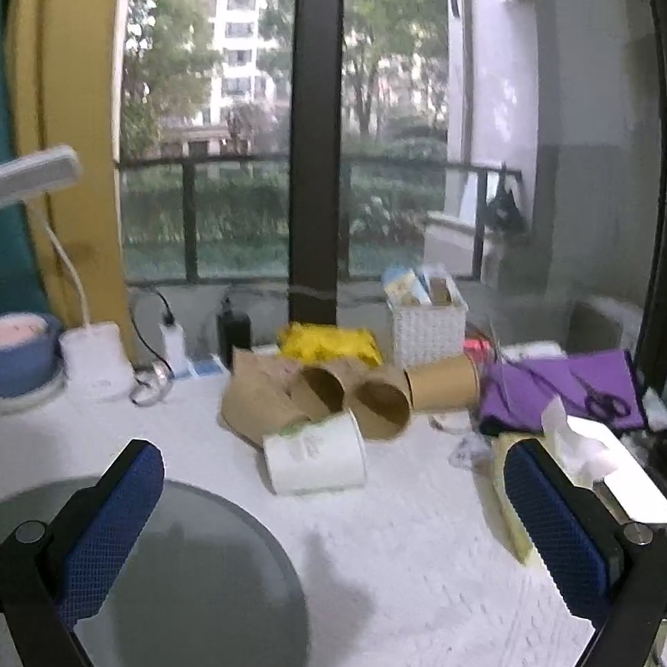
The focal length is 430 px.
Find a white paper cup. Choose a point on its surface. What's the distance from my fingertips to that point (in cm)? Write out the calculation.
Where the fingertips would meet: pixel (337, 436), depth ≈ 12.9 cm
White paper cup: pixel (317, 455), depth ≈ 34.4 cm
Forward = object depth − fingertip depth = 34.4 − 12.9 = 21.5 cm
Right of the fingertips ≈ -1.4 cm
Down from the fingertips ≈ 7.7 cm
Total distance = √(forward² + right² + down²) = √(21.5² + (-1.4)² + 7.7²) = 22.9 cm
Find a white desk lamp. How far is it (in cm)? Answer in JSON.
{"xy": [100, 373], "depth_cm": 52.6}
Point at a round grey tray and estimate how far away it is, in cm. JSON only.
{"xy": [197, 641], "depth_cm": 20.6}
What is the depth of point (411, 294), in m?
0.542
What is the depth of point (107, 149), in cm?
46.9
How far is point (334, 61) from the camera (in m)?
0.551
